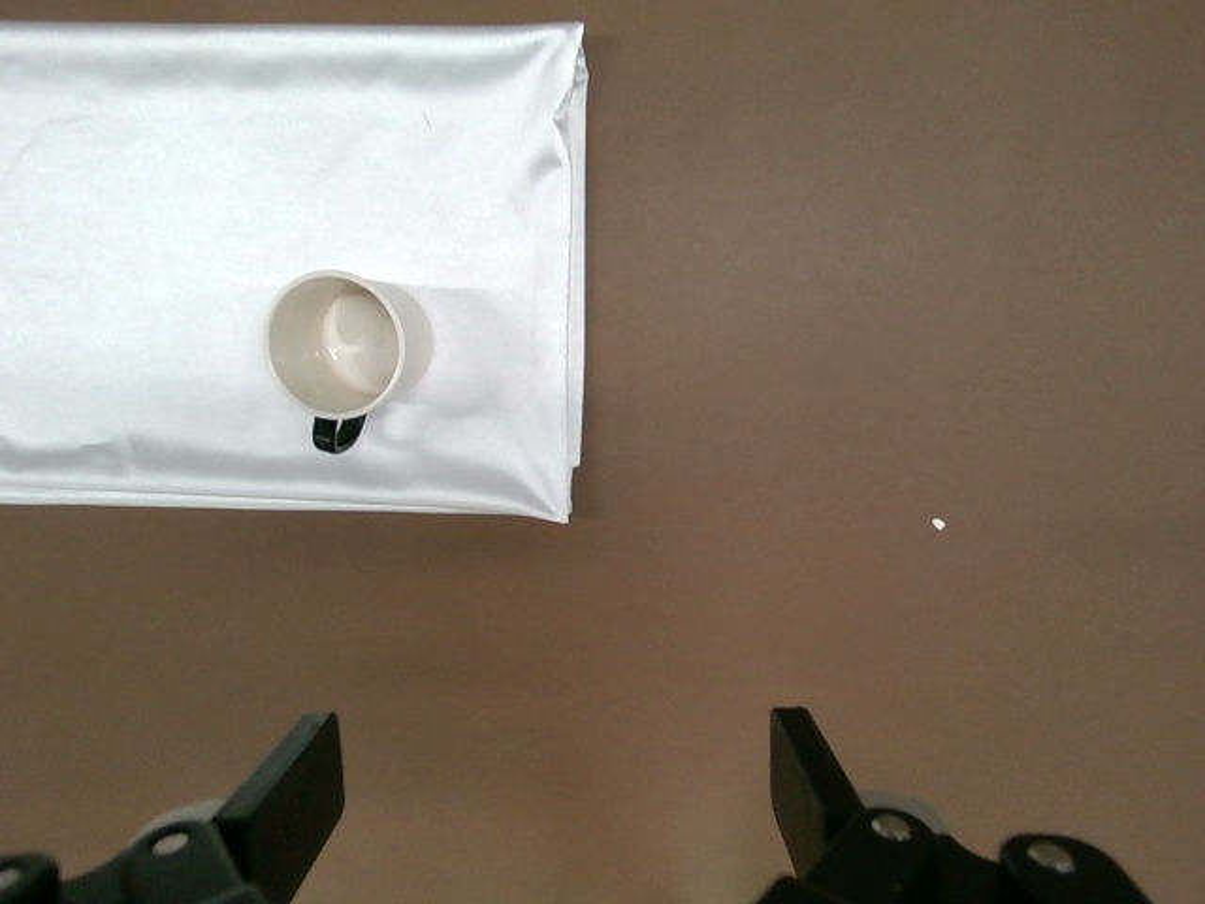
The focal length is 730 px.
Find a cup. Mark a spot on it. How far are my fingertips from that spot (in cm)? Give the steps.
Where the fingertips would meet: at (558, 720), depth ≈ 16.4 cm
Cup: at (349, 338), depth ≈ 54.8 cm
Ahead = object depth - fingertip depth = 54.8 - 16.4 = 38.4 cm
Right of the fingertips ≈ -18.3 cm
Down from the fingertips ≈ -14.8 cm
Distance = sqrt(ahead^2 + right^2 + down^2) = sqrt(38.4^2 + (-18.3)^2 + (-14.8)^2) = 45.0 cm
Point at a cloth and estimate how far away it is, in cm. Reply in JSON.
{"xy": [191, 168], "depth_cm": 53.1}
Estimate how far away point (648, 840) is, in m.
0.62
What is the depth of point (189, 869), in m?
0.10
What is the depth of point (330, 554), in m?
0.59
